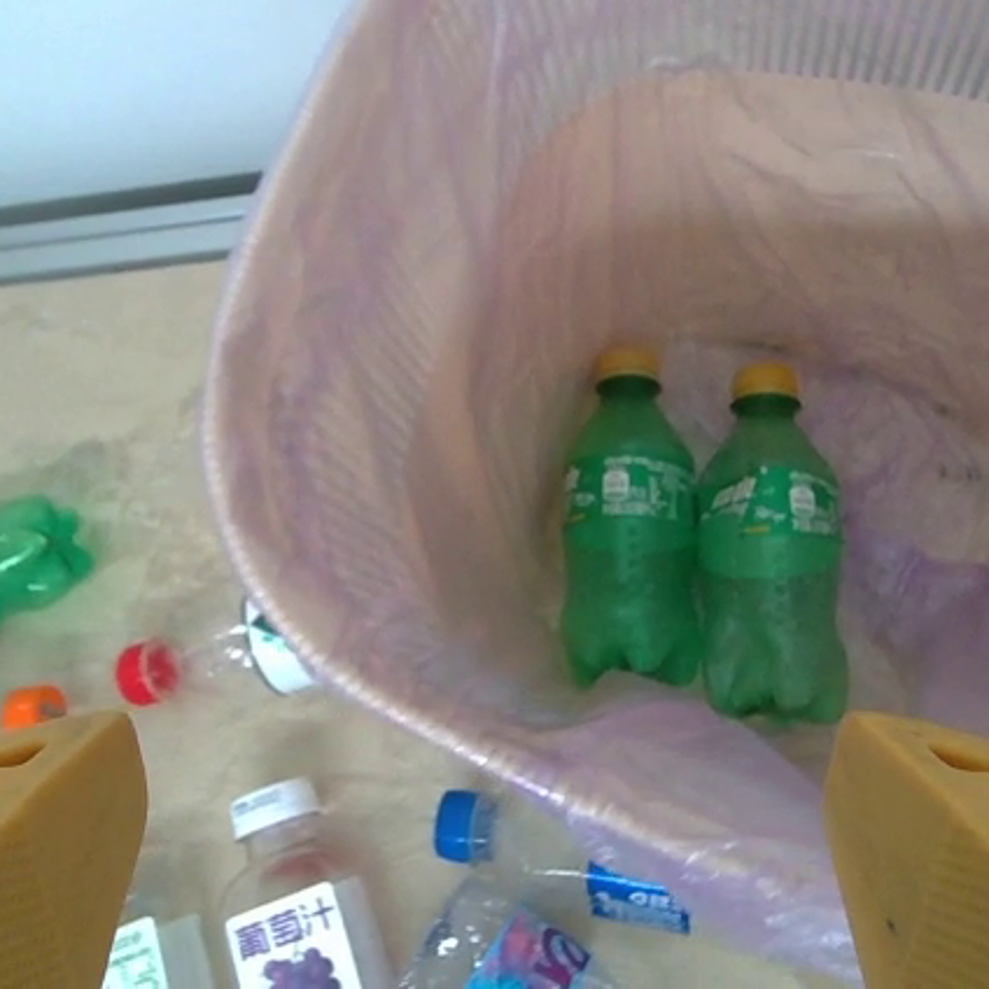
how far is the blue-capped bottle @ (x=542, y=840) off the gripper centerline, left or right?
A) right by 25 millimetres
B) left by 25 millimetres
A)
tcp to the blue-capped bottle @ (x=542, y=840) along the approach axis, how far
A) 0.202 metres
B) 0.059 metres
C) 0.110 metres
A)
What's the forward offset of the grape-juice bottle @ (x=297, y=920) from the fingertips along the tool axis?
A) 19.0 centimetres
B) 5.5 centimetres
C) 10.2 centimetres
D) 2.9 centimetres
A)
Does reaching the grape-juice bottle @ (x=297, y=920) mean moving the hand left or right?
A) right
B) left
B)
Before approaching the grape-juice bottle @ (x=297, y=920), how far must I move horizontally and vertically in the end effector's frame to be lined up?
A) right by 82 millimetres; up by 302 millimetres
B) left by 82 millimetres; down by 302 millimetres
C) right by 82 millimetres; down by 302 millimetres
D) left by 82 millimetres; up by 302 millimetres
B)
